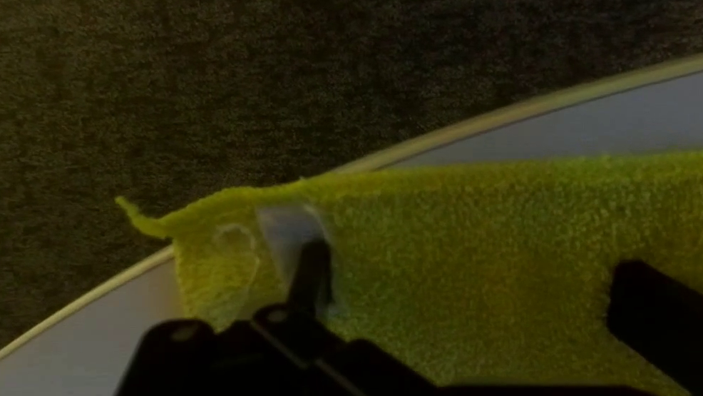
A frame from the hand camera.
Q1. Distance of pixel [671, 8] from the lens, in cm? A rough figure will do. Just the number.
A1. 81

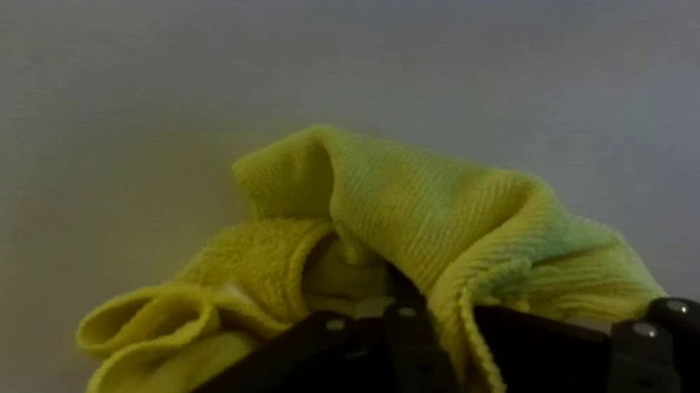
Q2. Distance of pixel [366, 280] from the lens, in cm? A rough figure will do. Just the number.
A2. 17

